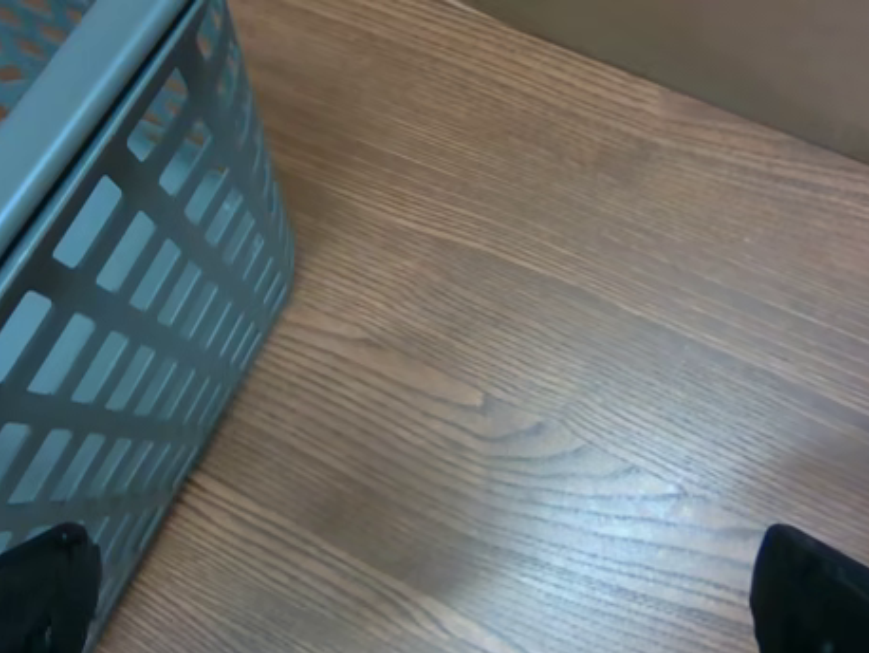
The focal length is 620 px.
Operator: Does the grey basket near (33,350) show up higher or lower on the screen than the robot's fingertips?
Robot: Higher
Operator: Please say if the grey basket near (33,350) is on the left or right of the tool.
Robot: Left
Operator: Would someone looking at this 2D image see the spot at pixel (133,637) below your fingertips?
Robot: Yes
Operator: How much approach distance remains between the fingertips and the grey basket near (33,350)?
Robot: About 74 mm
